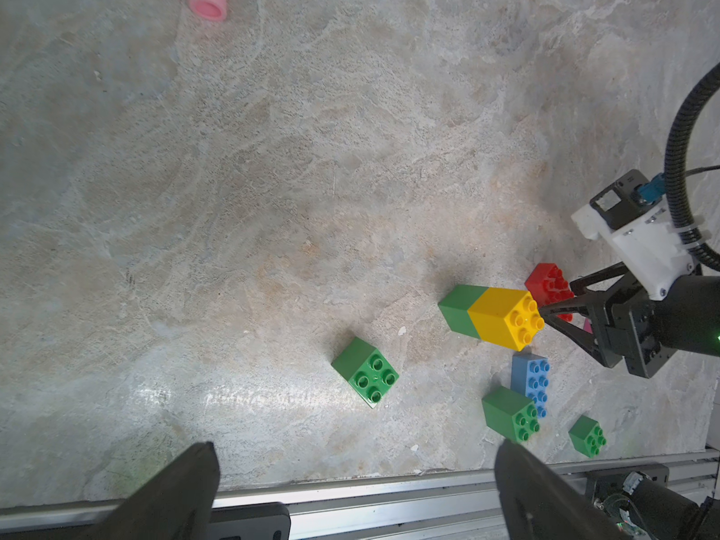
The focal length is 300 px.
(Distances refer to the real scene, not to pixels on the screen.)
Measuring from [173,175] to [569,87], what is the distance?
40.6cm

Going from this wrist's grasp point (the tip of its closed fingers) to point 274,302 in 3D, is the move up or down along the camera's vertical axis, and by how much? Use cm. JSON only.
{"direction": "up", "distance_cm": 3.2}

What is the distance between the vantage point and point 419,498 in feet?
0.932

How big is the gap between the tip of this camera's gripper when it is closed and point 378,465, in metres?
0.204

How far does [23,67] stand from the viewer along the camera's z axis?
0.541 ft

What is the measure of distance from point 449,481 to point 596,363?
0.256 meters

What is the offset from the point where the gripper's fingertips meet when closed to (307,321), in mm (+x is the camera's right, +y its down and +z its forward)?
(-41, -17, 140)

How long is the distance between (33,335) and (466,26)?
15.37 inches

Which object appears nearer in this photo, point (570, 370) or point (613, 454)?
point (570, 370)

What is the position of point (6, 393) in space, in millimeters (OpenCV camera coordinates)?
(-199, 65, 163)

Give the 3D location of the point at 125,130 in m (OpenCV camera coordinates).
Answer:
(-0.142, -0.079, 0.184)

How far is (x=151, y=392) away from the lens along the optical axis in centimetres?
19.2

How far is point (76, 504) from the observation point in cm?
17.7

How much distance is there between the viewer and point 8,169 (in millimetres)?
163

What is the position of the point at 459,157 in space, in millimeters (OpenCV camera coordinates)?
(92, -97, 287)

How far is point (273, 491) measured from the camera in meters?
0.223

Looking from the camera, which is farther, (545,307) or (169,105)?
(545,307)

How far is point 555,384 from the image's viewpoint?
1.187 ft

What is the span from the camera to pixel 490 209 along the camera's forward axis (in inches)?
12.03

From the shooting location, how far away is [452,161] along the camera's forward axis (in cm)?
28.4

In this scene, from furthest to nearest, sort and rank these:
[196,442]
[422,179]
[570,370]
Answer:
[570,370] → [422,179] → [196,442]

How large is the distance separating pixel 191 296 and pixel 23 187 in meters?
0.100

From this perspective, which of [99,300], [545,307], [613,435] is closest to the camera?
[99,300]

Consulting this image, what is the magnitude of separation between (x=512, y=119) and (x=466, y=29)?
0.291 feet

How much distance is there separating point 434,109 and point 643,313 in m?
0.234

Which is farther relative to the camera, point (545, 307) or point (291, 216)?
point (545, 307)

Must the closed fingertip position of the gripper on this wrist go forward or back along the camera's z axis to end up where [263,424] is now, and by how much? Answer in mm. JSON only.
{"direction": "forward", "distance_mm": 129}
